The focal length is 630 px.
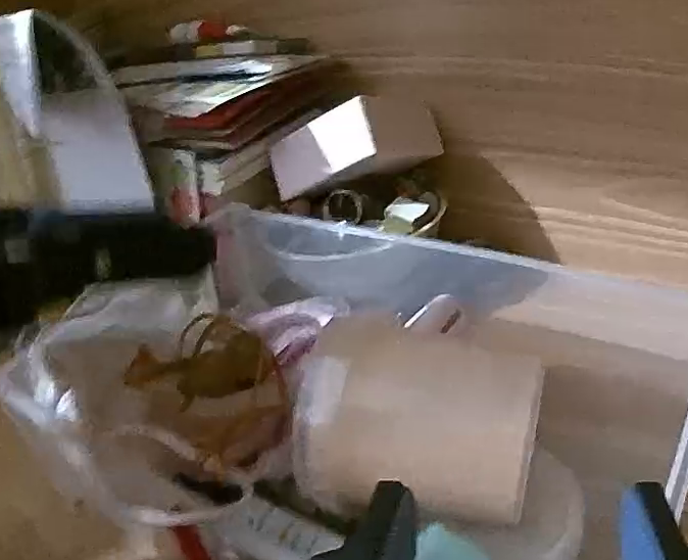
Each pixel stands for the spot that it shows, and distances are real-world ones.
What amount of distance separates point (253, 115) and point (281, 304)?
106 millimetres

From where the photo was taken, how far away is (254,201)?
36.6 cm

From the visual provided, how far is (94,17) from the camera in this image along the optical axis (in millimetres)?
484

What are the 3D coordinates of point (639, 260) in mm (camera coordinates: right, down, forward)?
(168, -14, 335)

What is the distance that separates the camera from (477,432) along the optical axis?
164 mm

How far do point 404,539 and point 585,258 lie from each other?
28.9cm

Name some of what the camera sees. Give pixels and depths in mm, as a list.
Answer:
- small box [351, 143]: 323 mm
- crumpled bag [116, 404]: 211 mm
- paper roll [423, 424]: 168 mm

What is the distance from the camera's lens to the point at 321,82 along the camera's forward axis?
384 mm

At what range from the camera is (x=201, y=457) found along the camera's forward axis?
19.6 centimetres

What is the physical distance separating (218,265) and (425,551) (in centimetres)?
21.6

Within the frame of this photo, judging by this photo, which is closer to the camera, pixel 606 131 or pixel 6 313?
pixel 6 313

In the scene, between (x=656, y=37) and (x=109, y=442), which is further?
(x=656, y=37)

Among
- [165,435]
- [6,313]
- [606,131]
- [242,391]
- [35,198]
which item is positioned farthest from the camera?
[35,198]

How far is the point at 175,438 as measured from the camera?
19.8cm

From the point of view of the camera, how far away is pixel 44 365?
0.233 m

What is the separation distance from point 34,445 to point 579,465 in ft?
0.795

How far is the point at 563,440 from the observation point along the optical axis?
25.6 cm

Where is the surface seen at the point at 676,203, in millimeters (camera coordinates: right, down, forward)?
(176, -45, 307)
